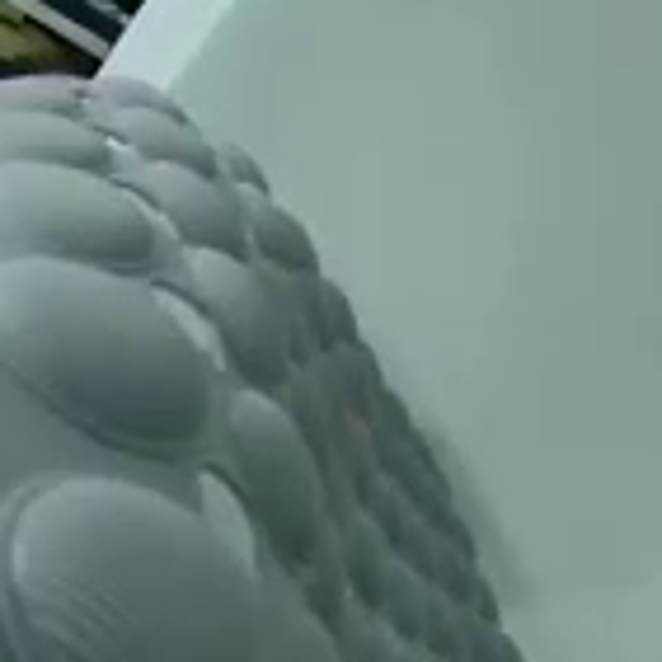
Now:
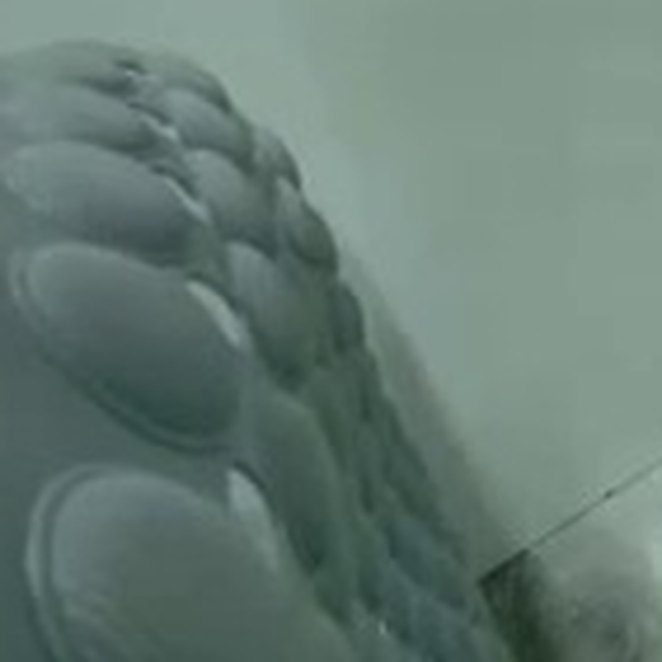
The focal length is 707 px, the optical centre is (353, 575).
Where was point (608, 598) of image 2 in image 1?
out of view
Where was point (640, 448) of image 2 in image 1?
out of view
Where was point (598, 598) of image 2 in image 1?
out of view
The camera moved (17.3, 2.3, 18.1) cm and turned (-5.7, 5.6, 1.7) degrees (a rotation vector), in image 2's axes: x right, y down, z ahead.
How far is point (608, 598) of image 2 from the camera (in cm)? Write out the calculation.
Same point in image 1: out of view, so can't triangulate
Estimated depth ≈ 35.4 cm
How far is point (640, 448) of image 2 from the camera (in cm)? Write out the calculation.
Same point in image 1: out of view, so can't triangulate
Estimated depth ≈ 35.0 cm
